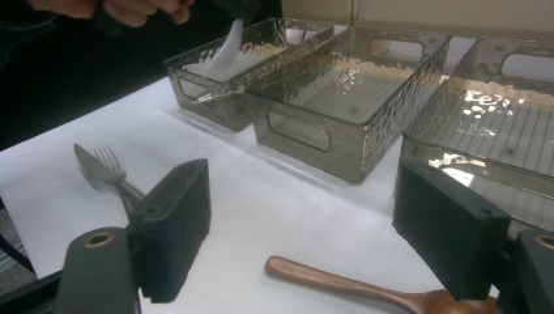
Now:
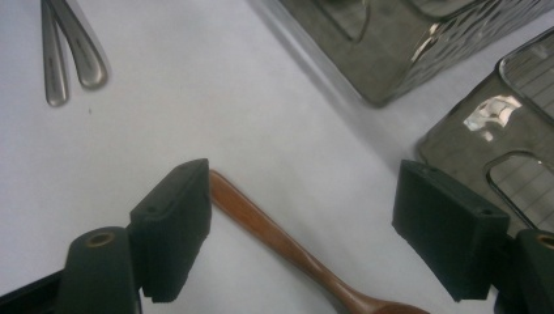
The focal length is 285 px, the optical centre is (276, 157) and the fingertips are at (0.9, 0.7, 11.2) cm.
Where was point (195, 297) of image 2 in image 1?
out of view
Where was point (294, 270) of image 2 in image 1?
[354, 297]
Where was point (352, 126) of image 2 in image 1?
[348, 199]
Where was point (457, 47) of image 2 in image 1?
[385, 134]
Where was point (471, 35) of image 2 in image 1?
[388, 126]
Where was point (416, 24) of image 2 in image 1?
[355, 130]
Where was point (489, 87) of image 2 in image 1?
[406, 144]
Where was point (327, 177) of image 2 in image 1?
[348, 234]
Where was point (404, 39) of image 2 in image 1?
[353, 140]
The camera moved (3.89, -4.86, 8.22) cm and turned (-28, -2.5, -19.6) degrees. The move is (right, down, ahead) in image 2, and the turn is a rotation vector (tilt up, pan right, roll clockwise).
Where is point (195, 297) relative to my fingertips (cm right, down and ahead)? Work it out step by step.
Same point in image 1: out of view, so can't triangulate
Estimated depth ≈ 15.0 cm
Right of the camera = (x - centre x) × depth / focal length = (195 - 276) × 15.0 / 285 = -4.3 cm
Down from the camera = (y - centre y) × depth / focal length = (297 - 157) × 15.0 / 285 = 7.4 cm
From the fingertips = (right, down, depth) - fingertips = (-4.3, 7.4, 15.0) - (0.9, 0.7, 11.2) = (-5.2, 6.7, 3.8) cm
Would closing now pinch that exact spot? no
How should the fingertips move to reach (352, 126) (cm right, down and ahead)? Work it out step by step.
Same point in image 1: (348, 199)
Lens distortion: small
Corrected for the turn = (348, 199) rotated by (28, 2.5, 19.6) degrees = (369, 84)
Parallax in y = 84 - 126 = -42 px
Pixels from centre = 84 - 157 = -73 px
Depth = (focal length × move down - pixels from centre × move ahead) / parallax = (285 × (-4.86) - (-73) × 8.22) / (-42) = (-1385.1 - (-600.06)) / (-42) = -785.04 / (-42) = 18.7 cm
Right of the camera = (x - centre x) × depth / focal length = (352 - 276) × 18.7 / 285 = 5.0 cm
Down from the camera = (y - centre y) × depth / focal length = (126 - 157) × 18.7 / 285 = -2.0 cm
From the fingertips = (right, down, depth) - fingertips = (5.0, -2.0, 18.7) - (0.9, 0.7, 11.2) = (4.1, -2.7, 7.5) cm
Would closing now pinch that exact spot? no
